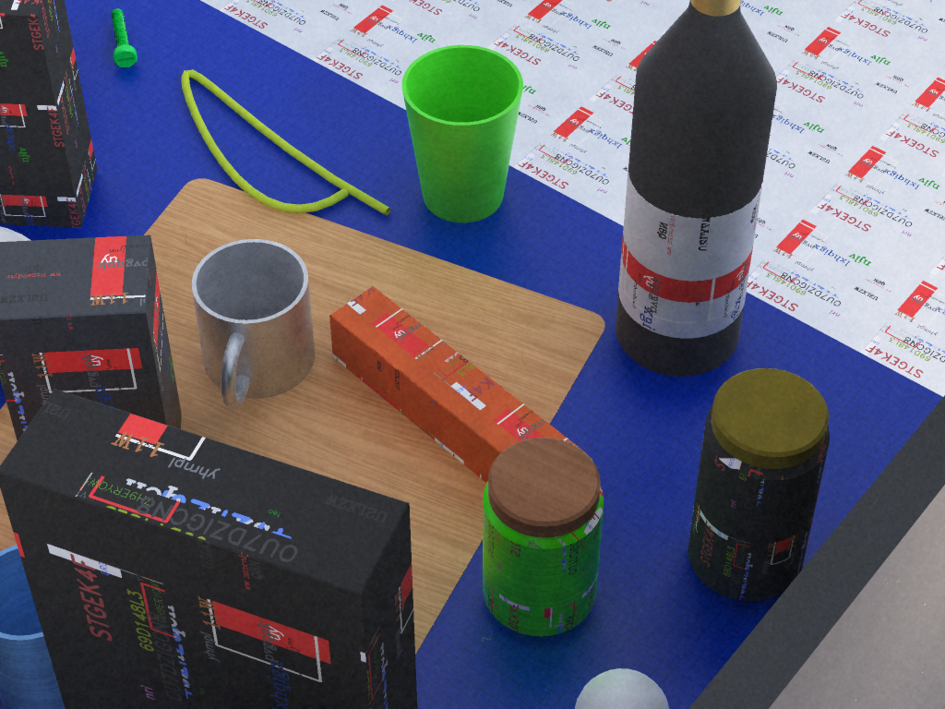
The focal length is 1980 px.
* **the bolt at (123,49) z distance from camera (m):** 1.58
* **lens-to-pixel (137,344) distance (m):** 1.20
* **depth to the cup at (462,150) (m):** 1.41
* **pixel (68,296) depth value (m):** 1.19
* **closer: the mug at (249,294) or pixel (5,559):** pixel (5,559)
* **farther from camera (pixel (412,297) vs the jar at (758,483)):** pixel (412,297)
